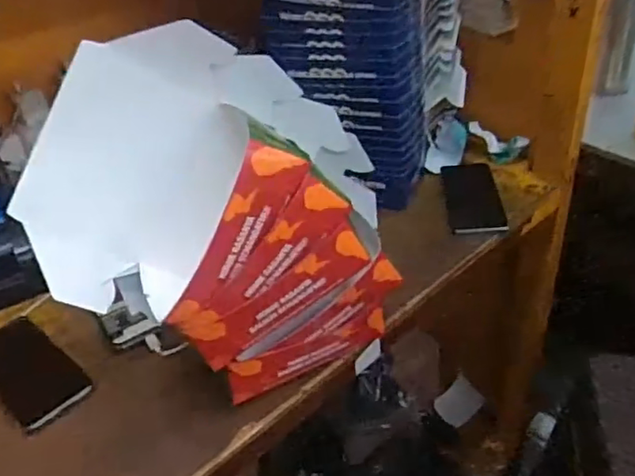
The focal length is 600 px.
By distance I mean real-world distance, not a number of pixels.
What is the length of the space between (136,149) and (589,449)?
2.855 feet

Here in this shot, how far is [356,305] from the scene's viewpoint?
587 millimetres

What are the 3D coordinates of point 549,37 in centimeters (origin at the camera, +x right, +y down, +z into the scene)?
(30.5, -26.4, 77.7)

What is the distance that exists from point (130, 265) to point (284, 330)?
0.165m

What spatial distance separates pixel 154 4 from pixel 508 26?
55.9 centimetres

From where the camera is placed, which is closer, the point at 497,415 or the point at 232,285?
the point at 232,285

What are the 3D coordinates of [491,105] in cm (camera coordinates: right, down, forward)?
(26.9, -20.5, 91.7)

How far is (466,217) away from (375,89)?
0.730ft

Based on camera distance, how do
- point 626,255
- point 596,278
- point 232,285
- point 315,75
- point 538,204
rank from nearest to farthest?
point 232,285, point 315,75, point 538,204, point 626,255, point 596,278

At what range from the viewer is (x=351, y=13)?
2.299 ft

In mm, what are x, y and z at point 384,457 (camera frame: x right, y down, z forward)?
(124, 405, 1106)

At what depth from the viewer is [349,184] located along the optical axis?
0.648m

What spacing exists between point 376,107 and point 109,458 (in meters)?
0.505

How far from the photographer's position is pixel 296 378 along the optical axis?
615 mm

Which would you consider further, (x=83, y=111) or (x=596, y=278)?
(x=596, y=278)

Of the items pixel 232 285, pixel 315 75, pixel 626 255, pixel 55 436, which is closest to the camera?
pixel 232 285

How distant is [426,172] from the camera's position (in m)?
0.902

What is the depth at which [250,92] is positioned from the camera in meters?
0.564

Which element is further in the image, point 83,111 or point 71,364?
point 71,364

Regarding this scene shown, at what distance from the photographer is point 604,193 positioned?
110.9 cm

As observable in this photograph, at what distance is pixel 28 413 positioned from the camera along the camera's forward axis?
2.024ft

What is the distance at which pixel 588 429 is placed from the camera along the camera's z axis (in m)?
0.989
